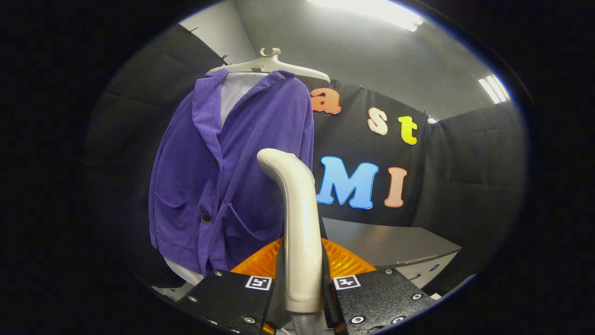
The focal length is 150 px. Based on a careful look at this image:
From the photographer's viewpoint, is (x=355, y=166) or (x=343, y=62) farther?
(x=343, y=62)

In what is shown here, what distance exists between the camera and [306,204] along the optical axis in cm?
13.2

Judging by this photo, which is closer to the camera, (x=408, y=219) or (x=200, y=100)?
(x=200, y=100)

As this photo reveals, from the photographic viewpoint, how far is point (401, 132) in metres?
0.92

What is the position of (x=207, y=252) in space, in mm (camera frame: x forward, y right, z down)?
(203, -174, 166)

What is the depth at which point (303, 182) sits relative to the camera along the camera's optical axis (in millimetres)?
148

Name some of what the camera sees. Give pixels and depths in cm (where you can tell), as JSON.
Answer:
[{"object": "purple corduroy jacket", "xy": [223, 177], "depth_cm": 23.8}, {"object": "hanger", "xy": [272, 65]}]

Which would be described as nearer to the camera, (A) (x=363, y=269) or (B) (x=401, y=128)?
(A) (x=363, y=269)

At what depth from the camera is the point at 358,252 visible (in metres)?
0.29

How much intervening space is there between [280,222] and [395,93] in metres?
1.55

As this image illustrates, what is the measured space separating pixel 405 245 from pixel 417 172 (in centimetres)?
82.0

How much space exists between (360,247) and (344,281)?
30.8 cm

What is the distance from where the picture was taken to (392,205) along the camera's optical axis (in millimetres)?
842

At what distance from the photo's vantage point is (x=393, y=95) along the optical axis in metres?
1.04

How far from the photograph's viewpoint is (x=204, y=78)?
0.760 feet

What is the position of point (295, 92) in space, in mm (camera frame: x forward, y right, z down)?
(282, -14, -197)

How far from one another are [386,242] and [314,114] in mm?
846

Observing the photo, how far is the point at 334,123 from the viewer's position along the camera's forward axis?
874 mm
